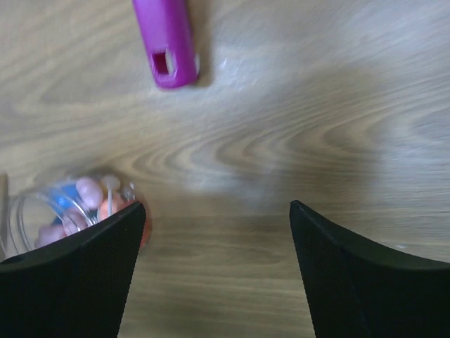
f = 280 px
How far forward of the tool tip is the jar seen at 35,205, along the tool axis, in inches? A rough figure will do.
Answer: 3 in.
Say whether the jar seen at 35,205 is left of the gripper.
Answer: Yes.
